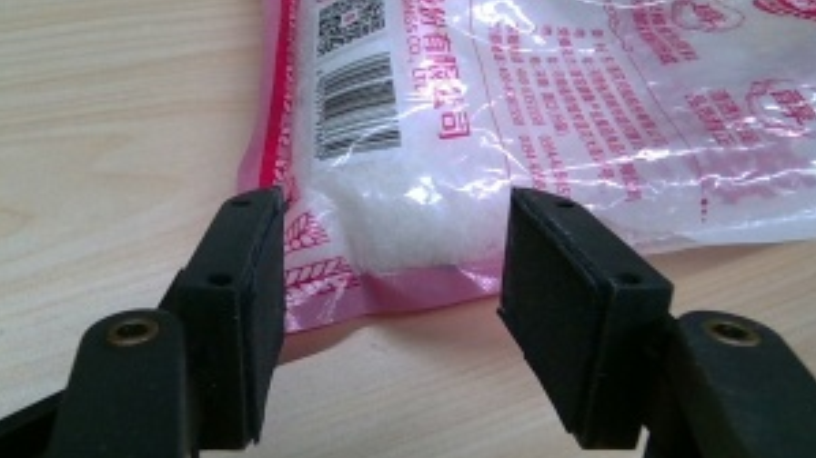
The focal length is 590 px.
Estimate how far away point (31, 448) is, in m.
0.067
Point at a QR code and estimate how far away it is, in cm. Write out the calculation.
Location: (350, 17)
Opposite edges: (320, 32), (384, 2)
Span in the image = √((384 − 320)² + (32 − 2)²) = 71 px
True span ≈ 2.0 cm
Distance = focal length × true span / span in the image = 590 × 2.0 / 71 = 16.6 cm
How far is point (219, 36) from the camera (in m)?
0.210
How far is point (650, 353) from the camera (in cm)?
7.8
